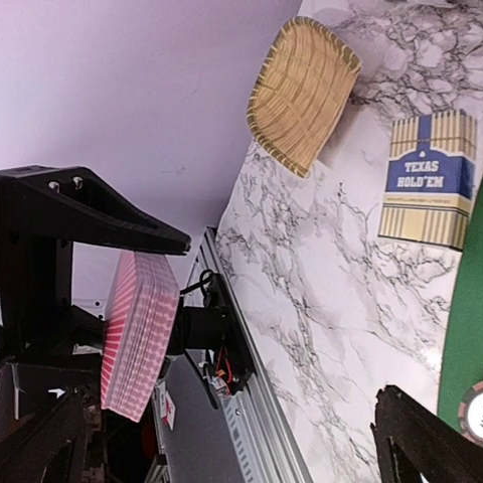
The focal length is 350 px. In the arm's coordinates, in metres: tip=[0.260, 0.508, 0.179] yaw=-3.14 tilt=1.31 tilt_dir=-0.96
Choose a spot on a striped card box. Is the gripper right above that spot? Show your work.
Striped card box: pixel (432, 156)
Where the gripper would land: (481, 377)
Gap right in the picture ≈ 0.015 m (measured in the arm's xy plane; from this camera angle, the point appears left of the landing spot)
Gap up in the picture ≈ 0.140 m
Picture right, in the arm's axes = (cos(yaw), sin(yaw)) = (cos(-3.14), sin(-3.14)) = (-1.000, -0.002)
Picture up, in the arm's axes = (-sin(yaw), cos(yaw)) = (0.002, -1.000)
Move = gap right · picture right + gap up · picture up = 0.015 · (-1.000, -0.002) + 0.140 · (0.002, -1.000) = (-0.015, -0.140) m
Target = tip + move = (0.260, 0.508) + (-0.015, -0.140) = (0.245, 0.368) m
Distance to move = √((-0.015)² + (-0.140)²) = 0.141 m
Lined up (within 0.02 m)? 0.141 ≥ 0.02, so no
